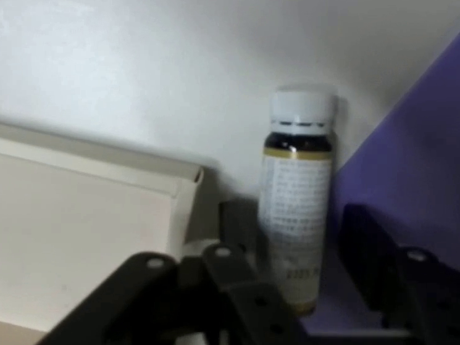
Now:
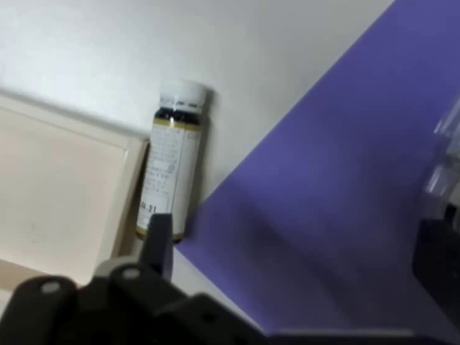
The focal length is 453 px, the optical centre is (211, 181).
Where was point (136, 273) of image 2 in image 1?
on the gripper
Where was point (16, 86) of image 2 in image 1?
[18, 115]
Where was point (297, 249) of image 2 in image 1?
hidden
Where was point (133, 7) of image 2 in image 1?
out of view
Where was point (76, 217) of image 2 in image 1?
hidden
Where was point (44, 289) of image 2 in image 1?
on the gripper
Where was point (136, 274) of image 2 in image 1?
on the gripper
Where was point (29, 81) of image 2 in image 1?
[34, 108]
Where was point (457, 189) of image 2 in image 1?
out of view
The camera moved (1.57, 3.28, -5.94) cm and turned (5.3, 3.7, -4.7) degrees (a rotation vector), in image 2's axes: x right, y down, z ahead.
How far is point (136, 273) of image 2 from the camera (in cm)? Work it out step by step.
In image 1: it moves with the camera, so can't triangulate
Depth ~ 11.5 cm
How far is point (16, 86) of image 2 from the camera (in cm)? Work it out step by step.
In image 1: (18, 115)
Lens distortion: small
Without the rotation = (18, 115) rotated by (-5.3, -3.7, 4.7) degrees = (-11, 139)
Shift in y = 139 - 86 = 53 px
Pixels from centre = 139 - 181 = -42 px
Depth = (focal length * move down - pixels from centre * move ahead) / shift = (453 * 3.28 - (-42) * (-5.94)) / 53 = (1485.84 - 249.48) / 53 = 1236.36 / 53 = 23.3 cm
